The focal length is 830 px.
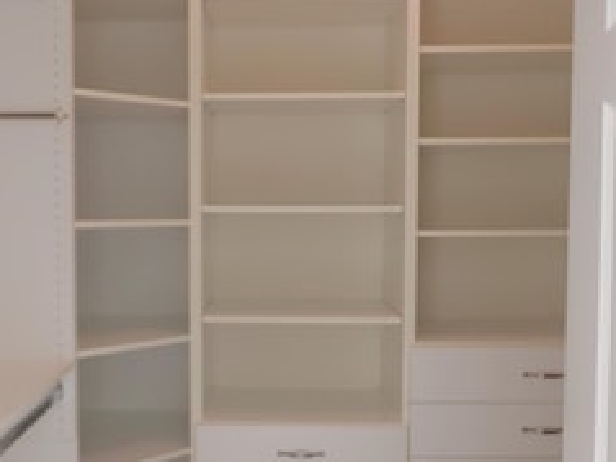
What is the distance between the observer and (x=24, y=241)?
6.83 ft

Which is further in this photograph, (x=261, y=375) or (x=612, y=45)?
(x=261, y=375)

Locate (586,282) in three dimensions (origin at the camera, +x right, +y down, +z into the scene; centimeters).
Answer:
(42, 8, 130)

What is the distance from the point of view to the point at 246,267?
9.24 ft

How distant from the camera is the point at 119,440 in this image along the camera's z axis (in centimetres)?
247

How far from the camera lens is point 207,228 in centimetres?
279

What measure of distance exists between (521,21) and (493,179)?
0.51 meters

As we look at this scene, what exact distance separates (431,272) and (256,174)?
0.68 metres

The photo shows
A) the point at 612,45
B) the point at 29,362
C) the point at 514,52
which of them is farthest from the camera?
the point at 514,52

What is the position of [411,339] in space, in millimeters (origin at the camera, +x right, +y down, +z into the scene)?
(291, 315, 2439)

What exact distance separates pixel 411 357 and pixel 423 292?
44 cm

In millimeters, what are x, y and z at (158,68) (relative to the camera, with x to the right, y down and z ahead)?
(-497, -532, 2722)

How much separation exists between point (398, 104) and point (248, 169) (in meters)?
0.54

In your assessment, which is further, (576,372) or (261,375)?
(261,375)

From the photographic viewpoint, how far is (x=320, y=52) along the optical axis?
9.13 feet

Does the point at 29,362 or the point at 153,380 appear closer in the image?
the point at 29,362

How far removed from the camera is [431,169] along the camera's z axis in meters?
2.81

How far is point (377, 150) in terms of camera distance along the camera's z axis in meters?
2.81

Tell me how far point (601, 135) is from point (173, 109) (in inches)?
56.5

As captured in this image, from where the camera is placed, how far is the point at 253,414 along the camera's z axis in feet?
8.23

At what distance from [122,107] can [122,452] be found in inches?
39.2

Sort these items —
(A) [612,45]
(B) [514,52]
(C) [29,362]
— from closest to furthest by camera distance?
(A) [612,45] < (C) [29,362] < (B) [514,52]

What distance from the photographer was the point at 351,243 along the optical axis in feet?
9.30
